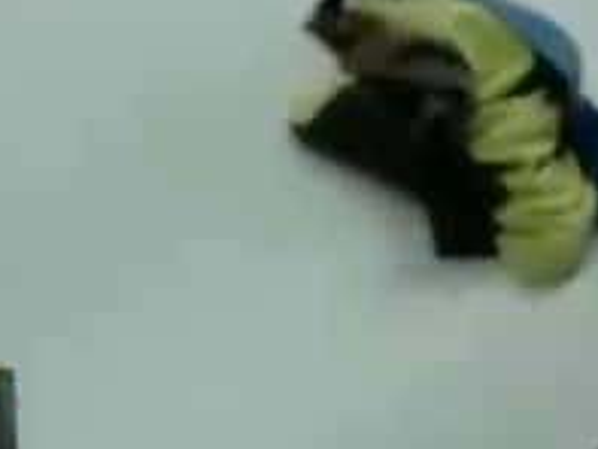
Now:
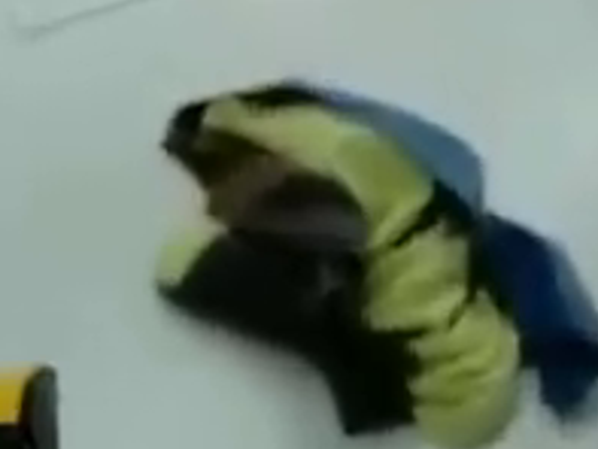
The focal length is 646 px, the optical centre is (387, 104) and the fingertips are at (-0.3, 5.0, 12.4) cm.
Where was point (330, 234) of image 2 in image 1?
[443, 77]
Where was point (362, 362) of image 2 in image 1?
[458, 191]
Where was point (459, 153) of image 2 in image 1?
[561, 39]
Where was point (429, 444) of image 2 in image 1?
[508, 274]
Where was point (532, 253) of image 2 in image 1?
out of view
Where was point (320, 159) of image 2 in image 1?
[439, 29]
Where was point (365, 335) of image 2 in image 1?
[464, 164]
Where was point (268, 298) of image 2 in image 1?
[385, 135]
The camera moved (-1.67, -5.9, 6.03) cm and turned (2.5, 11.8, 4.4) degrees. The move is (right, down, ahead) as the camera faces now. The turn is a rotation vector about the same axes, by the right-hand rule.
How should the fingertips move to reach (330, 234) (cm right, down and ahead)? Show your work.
In image 1: (443, 77)
Lens distortion: small
Corrected for the turn = (443, 77) rotated by (-2.5, -11.8, -4.4) degrees = (308, 106)
Parallax in y = 106 - 234 = -128 px
Pixels from centre = 106 - 104 = 2 px
Depth = (focal length · move down - pixels from centre · move ahead) / parallax = (646 · (-5.9) - 2 · 6.03) / (-128) = (-3811.4 - 12.06) / (-128) = -3823.46 / (-128) = 29.9 cm
Right of the camera = (x - centre x) · depth / focal length = (330 - 387) · 29.9 / 646 = -2.6 cm
Down from the camera = (y - centre y) · depth / focal length = (234 - 104) · 29.9 / 646 = 6.0 cm
From the fingertips = (right, down, depth) - fingertips = (-2.6, 6.0, 29.9) - (-0.3, 5.0, 12.4) = (-2.3, 1.0, 17.5) cm
Between the fingers? no
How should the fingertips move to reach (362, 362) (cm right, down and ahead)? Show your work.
In image 1: (458, 191)
Lens distortion: too large to triangulate
Estimated depth ≈ 28.1 cm
Right of the camera ≈ -1.1 cm
Down from the camera ≈ 11.9 cm
From the fingertips = (right, down, depth) - fingertips = (-1.1, 11.9, 28.1) - (-0.3, 5.0, 12.4) = (-0.8, 6.9, 15.7) cm
Between the fingers? no
